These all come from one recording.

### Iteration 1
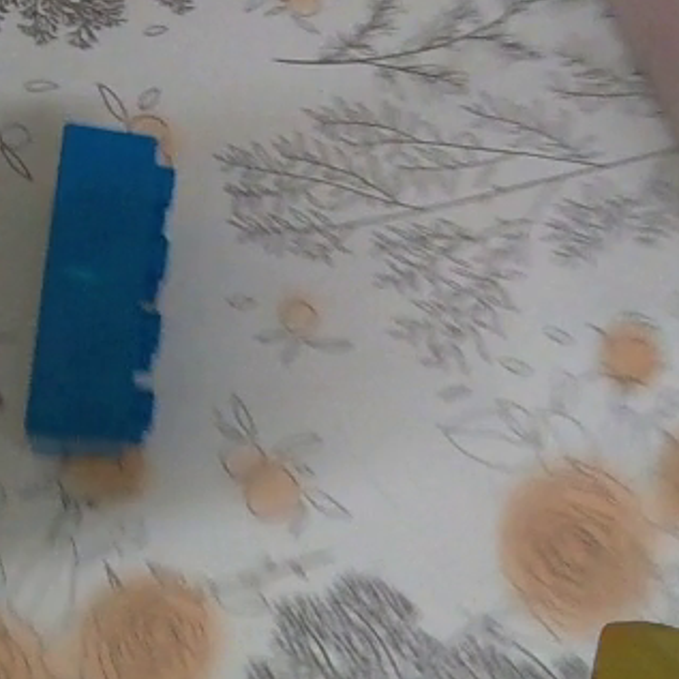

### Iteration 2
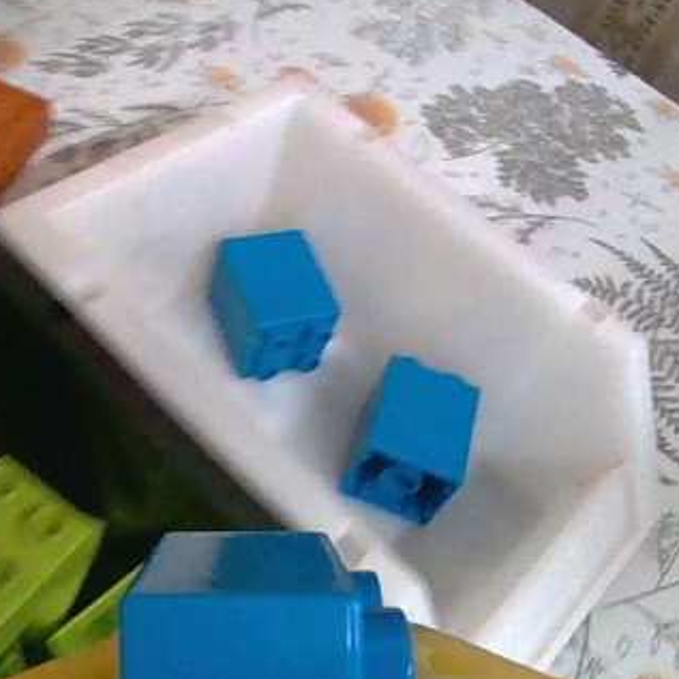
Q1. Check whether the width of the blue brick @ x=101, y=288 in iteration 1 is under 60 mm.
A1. yes

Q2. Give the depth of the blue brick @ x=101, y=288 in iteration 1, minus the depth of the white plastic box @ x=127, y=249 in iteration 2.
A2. -92 mm

